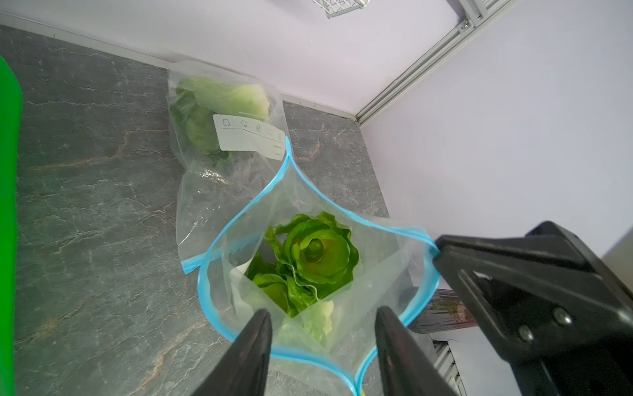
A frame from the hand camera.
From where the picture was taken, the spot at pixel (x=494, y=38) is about 55.1 cm away.
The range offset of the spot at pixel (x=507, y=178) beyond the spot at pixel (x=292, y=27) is 8.4 cm.
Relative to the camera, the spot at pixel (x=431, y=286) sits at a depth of 13.3 cm.
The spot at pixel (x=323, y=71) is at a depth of 58.8 cm.
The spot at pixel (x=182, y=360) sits 28.3 cm from the camera.
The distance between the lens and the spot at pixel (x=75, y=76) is 31.7 cm.
